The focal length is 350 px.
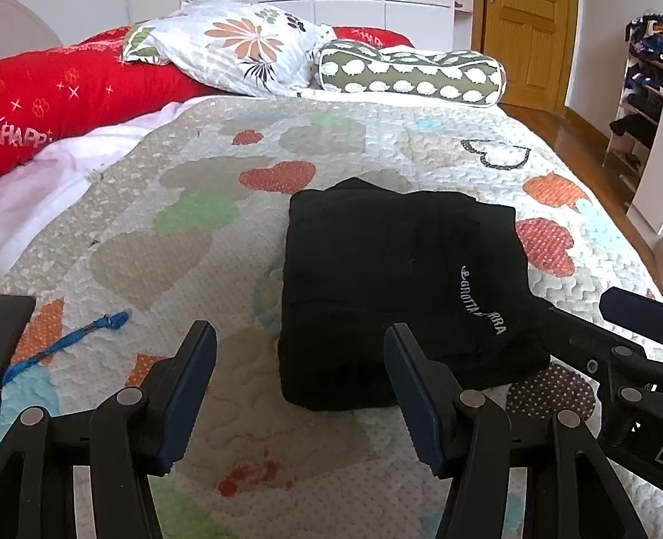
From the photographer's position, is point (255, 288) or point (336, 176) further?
point (336, 176)

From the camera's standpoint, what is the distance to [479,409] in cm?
7.4

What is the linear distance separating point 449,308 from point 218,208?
0.763 feet

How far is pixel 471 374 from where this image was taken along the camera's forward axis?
0.608 ft

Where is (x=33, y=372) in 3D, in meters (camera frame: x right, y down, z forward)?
(-0.207, 0.078, 0.173)

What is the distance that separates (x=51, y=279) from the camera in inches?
9.61

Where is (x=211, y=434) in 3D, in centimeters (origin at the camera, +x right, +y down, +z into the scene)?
(-6.3, 9.0, 16.6)

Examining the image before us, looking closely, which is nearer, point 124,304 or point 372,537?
point 372,537

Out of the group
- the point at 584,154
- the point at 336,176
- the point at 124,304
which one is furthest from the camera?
the point at 584,154

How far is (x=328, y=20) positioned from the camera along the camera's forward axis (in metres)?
1.58

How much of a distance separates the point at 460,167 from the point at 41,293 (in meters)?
0.46

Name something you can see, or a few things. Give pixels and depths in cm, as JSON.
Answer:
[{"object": "blue strap", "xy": [70, 340], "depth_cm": 19.9}, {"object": "heart-patterned quilt", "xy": [189, 227], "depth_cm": 30.2}, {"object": "green bolster", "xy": [410, 70], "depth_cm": 56.8}, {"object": "red pillow", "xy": [7, 130], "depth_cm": 38.0}, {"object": "floral pillow", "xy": [241, 50], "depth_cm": 55.4}]

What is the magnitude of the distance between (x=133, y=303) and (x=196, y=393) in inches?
7.04

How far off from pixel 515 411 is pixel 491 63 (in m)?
0.63

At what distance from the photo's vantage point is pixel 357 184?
0.32 metres

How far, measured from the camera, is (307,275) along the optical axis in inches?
9.08

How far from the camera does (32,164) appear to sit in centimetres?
46.0

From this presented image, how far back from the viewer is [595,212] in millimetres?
323
